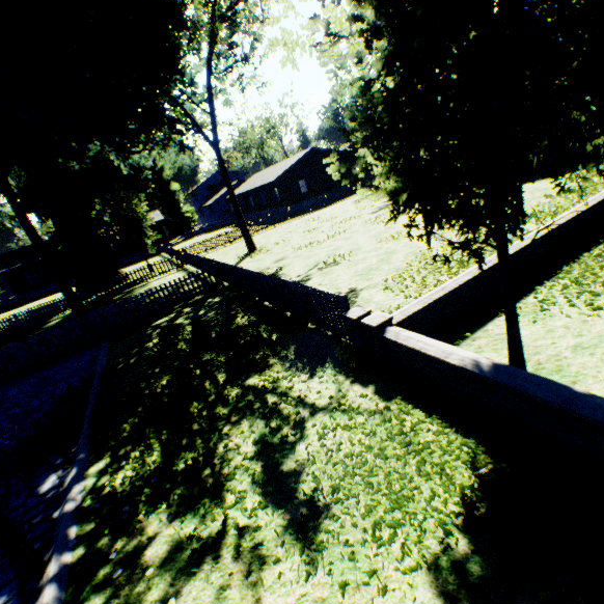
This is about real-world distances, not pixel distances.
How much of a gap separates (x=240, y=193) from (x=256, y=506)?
51114 mm

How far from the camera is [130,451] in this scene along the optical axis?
6.59 m

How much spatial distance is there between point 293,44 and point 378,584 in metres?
6.04

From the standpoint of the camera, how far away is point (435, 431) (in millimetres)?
4620

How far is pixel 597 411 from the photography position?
329cm

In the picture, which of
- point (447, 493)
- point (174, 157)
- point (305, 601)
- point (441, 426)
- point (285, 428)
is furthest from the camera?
point (174, 157)

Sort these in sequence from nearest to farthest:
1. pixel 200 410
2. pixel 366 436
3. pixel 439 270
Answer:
pixel 366 436
pixel 200 410
pixel 439 270

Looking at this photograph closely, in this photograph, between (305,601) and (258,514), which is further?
(258,514)

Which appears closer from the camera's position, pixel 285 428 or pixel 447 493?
pixel 447 493

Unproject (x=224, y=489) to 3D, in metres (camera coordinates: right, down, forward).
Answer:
(-1.14, 2.76, 4.93)

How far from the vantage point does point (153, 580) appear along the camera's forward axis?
4.05m

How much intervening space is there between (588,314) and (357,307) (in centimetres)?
415

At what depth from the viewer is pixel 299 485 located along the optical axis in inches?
182

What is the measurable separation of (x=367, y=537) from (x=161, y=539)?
283cm

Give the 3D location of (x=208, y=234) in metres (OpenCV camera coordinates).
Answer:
(-15.93, -11.55, 56.65)

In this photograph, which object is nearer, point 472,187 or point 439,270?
point 472,187

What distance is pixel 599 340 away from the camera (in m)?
5.29

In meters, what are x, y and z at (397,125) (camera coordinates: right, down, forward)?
(1.09, -2.01, 3.75)

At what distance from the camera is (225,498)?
4.79 m

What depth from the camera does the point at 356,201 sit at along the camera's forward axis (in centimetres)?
3312

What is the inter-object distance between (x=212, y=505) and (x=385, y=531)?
8.16ft

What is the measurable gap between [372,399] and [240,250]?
75.5 ft

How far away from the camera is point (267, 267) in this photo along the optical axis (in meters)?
18.1
